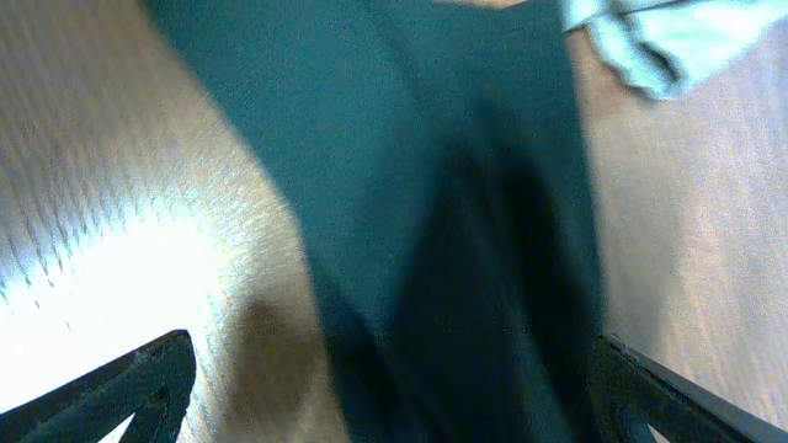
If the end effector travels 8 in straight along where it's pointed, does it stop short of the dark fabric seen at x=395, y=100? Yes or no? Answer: no
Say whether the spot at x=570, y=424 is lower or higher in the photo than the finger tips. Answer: lower
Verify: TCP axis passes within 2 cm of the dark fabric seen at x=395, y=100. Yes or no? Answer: no
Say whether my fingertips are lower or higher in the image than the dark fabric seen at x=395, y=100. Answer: lower
